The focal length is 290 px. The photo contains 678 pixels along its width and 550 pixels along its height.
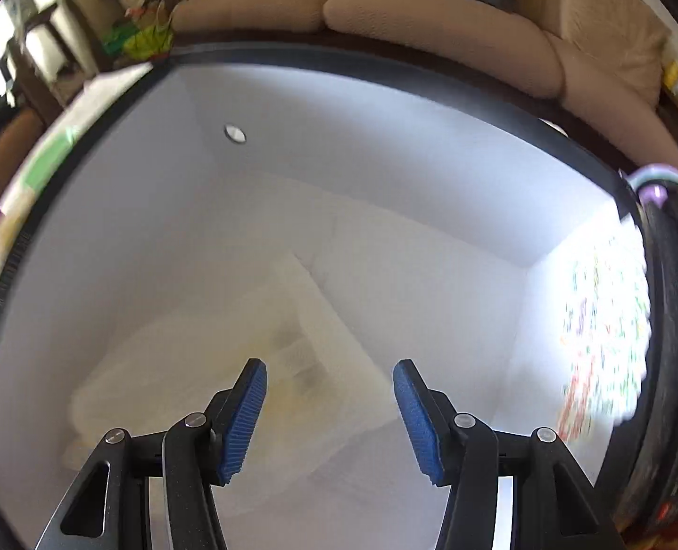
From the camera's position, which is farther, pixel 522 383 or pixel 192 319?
pixel 192 319

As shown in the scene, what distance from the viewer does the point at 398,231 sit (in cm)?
21.1

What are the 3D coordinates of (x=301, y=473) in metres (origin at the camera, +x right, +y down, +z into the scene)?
(-0.023, 0.121, 0.145)

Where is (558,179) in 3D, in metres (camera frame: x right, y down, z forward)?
(0.122, -0.055, 0.121)

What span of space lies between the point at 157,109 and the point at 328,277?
0.553 feet

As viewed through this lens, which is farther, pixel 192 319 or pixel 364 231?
pixel 364 231

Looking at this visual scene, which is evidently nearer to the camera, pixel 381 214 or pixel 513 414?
pixel 513 414

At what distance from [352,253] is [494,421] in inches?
6.12

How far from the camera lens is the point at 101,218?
0.134m

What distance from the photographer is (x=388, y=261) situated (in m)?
0.202

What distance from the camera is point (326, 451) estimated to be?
152mm

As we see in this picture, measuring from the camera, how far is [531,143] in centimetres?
11.4

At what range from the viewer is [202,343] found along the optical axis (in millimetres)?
172

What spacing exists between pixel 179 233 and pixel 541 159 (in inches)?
9.73

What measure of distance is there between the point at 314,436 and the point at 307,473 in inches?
1.00

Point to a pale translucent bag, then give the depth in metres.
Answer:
[224,361], 0.168 metres

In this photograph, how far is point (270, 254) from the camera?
199mm

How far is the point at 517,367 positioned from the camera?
16.0 cm
